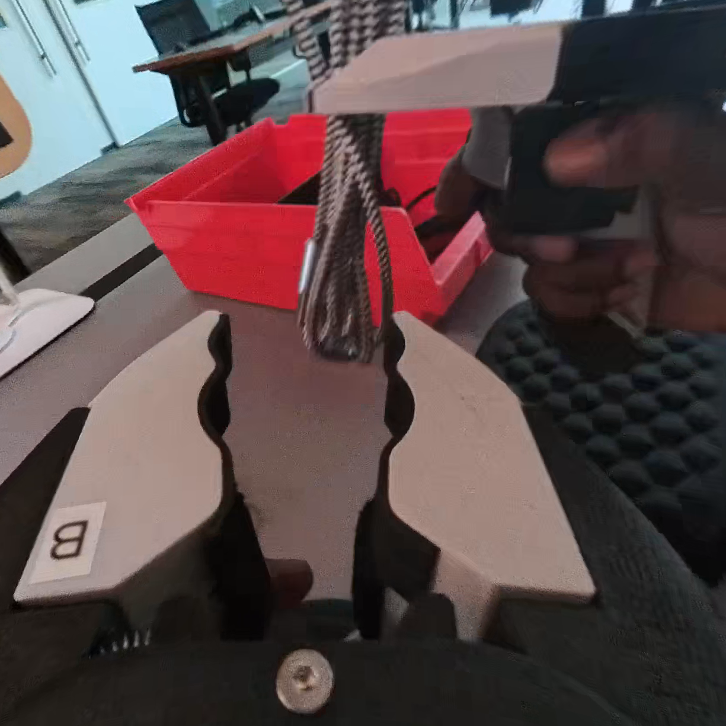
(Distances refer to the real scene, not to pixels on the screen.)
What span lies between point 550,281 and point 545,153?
49 millimetres

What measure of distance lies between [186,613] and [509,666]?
0.121ft

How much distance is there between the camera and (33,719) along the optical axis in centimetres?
4.4

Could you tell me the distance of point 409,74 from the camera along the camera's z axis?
0.110 meters

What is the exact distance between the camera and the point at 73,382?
386mm

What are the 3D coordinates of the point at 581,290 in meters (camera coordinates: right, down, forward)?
(0.071, -0.025, 0.168)

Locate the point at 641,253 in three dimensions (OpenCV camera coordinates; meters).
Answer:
(0.085, -0.035, 0.159)

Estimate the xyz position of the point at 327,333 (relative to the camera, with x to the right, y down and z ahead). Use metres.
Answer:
(-0.012, -0.010, 0.150)

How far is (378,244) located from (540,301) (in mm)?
71

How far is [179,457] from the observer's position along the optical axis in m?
0.078

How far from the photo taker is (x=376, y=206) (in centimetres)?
13.2

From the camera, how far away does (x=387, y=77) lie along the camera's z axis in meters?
0.111

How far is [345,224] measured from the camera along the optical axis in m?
0.137

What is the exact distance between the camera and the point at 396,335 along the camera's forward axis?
117mm

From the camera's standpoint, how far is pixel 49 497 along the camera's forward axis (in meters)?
0.069
